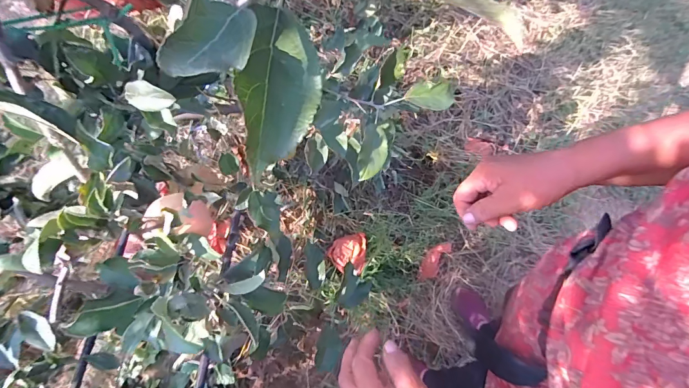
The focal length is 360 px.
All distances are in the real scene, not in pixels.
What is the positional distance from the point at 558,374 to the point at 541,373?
4.3 cm

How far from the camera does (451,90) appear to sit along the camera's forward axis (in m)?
1.394

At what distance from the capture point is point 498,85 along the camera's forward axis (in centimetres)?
137.5

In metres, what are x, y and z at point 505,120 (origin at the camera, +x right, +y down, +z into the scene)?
(0.616, -0.280, 1.375)

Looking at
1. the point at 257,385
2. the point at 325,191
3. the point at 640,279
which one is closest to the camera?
the point at 640,279

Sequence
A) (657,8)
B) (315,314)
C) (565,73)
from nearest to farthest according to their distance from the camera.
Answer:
(315,314) → (565,73) → (657,8)

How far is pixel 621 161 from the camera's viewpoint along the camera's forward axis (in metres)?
0.320

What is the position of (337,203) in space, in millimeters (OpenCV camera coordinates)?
(-21, 29, 1122)

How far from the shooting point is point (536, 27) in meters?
1.488

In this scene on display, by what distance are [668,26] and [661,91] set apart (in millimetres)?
397

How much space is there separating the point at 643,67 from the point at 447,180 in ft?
3.285

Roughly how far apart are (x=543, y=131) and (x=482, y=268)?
578 mm

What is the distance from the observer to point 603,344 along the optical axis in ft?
0.815

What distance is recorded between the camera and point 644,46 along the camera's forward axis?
1.472 metres

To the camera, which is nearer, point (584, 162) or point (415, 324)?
point (584, 162)

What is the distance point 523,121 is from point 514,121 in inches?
1.39

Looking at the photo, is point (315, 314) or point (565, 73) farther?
point (565, 73)

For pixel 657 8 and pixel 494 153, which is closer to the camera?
pixel 494 153

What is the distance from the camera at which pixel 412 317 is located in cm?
115.3

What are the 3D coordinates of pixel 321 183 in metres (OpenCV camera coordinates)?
(-0.070, -0.033, 1.105)

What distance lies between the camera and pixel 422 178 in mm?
1311

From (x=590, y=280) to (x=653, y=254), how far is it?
66 mm

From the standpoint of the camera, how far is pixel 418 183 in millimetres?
1313
